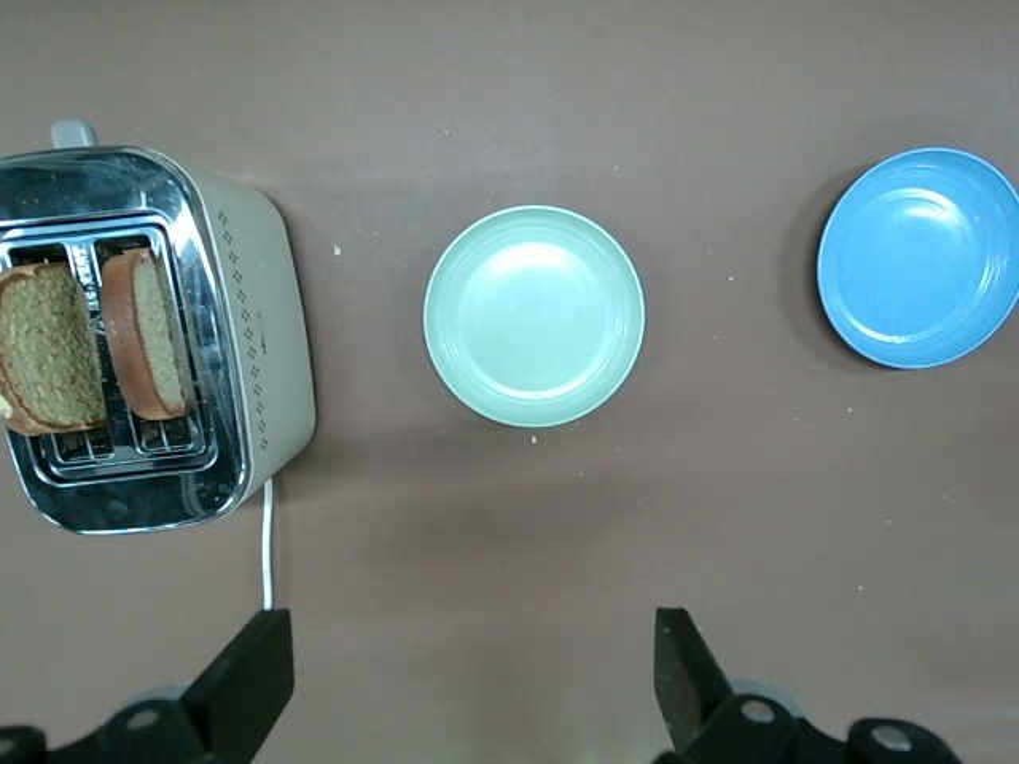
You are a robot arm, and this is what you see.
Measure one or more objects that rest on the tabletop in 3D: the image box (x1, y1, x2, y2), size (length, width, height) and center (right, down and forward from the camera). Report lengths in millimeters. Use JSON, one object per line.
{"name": "mint green plate", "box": [424, 205, 645, 427], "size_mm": [194, 193, 20], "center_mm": [23, -58, 568]}

